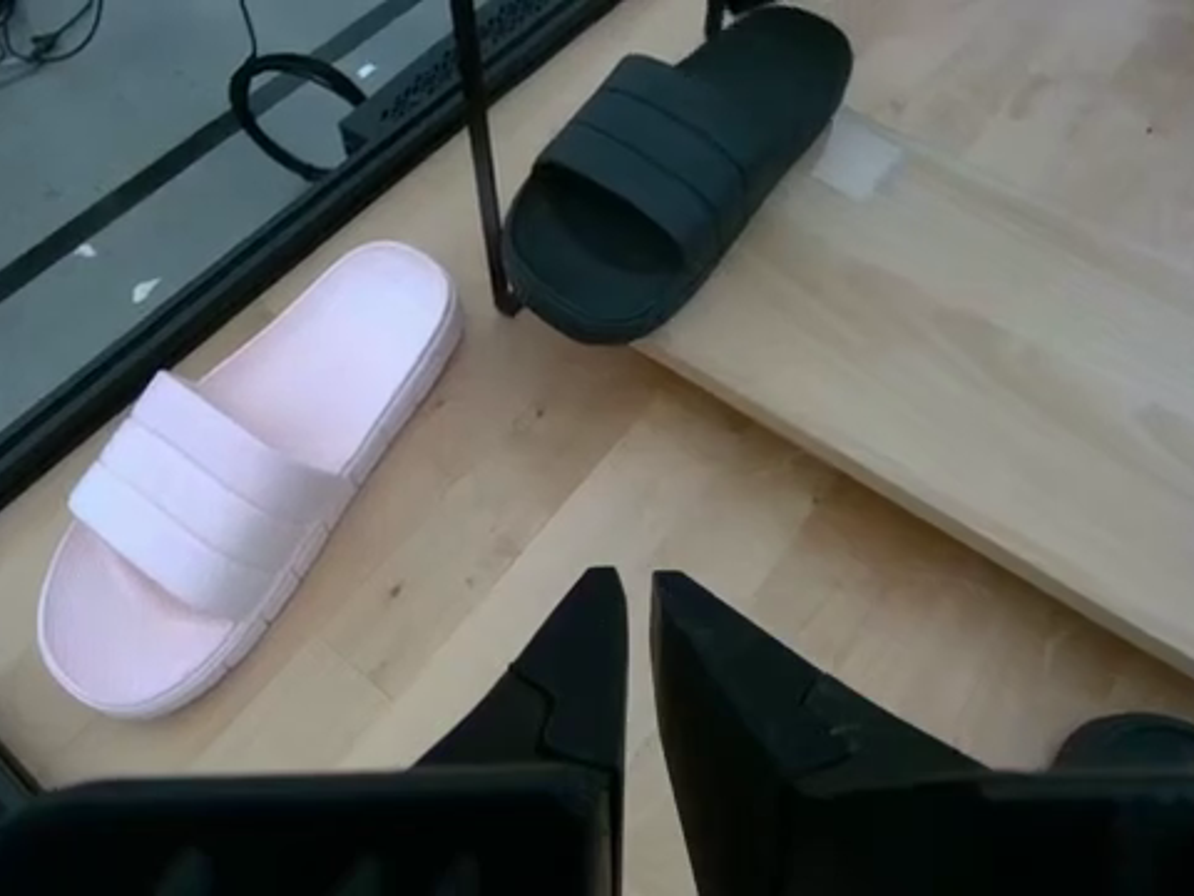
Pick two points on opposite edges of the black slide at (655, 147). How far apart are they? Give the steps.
True size ≈ 9.0 cm
Edge pixels: (592, 96), (747, 221)
Apparent size = sqrt((747 - 592)^2 + (221 - 96)^2) = 199 px
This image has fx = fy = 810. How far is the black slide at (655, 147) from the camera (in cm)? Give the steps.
Distance from the camera = focal length * true size / apparent size = 810 * 9.0 / 199 = 36.6 cm
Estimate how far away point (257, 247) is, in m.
0.432
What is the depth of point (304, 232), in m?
0.440
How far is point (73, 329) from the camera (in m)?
1.484
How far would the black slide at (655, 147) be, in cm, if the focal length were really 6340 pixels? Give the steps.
Distance from the camera = focal length * true size / apparent size = 6340 * 9.0 / 199 = 286.7 cm
